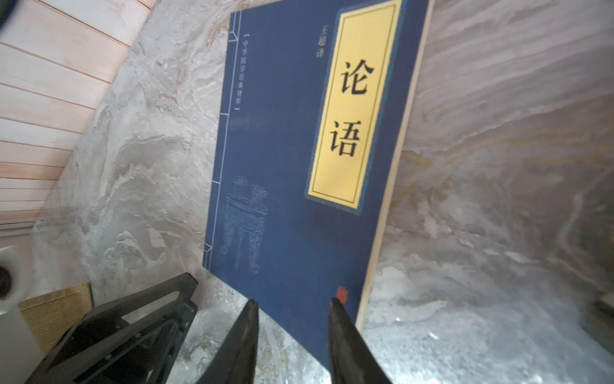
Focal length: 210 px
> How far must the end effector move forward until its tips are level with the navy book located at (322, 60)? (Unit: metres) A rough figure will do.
0.08 metres
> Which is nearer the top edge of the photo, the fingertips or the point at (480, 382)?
the fingertips
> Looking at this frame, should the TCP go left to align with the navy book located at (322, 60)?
nope
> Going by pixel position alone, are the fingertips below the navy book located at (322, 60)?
yep
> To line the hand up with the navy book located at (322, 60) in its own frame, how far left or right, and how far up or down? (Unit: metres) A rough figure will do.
0.01 metres to the right and 0.09 metres up
